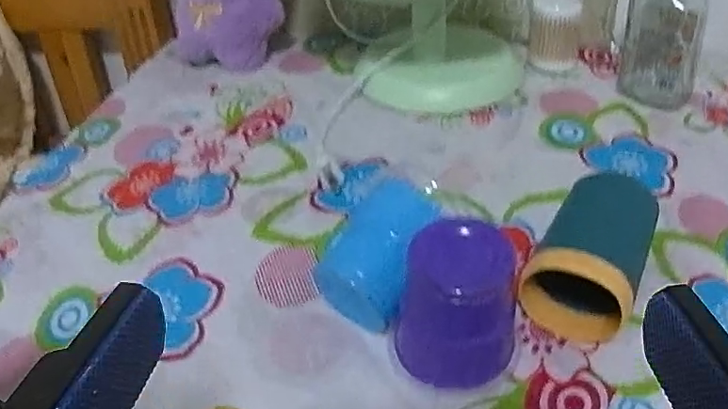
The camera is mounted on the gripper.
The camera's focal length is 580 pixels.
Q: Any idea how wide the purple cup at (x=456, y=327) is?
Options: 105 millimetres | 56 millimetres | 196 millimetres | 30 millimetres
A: 56 millimetres
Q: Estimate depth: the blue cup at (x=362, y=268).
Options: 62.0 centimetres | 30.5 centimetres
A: 30.5 centimetres
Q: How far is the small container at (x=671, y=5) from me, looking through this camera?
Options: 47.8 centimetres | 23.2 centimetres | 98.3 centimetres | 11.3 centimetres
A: 47.8 centimetres
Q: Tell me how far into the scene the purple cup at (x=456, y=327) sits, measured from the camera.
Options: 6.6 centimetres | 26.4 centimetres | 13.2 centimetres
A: 26.4 centimetres
